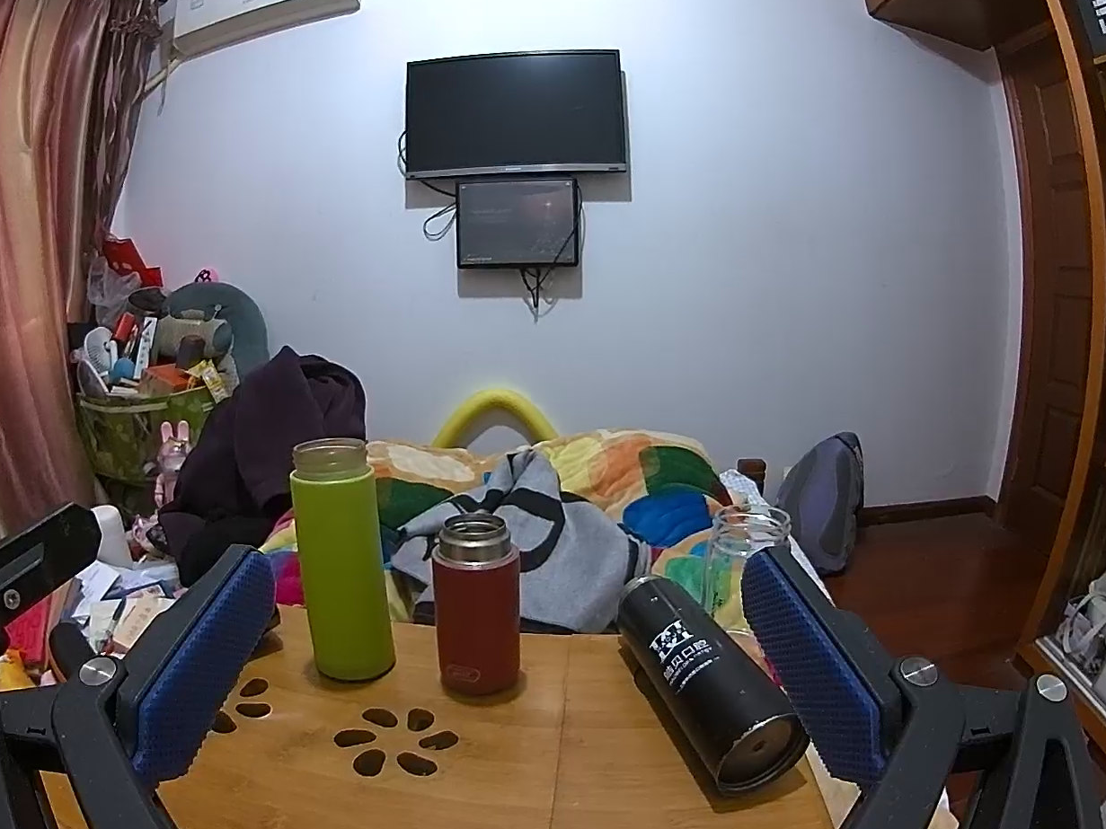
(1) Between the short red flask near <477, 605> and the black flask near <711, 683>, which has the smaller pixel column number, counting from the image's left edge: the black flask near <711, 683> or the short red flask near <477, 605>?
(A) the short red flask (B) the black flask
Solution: (A) the short red flask
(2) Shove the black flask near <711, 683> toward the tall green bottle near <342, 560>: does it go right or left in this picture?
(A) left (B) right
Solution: (A) left
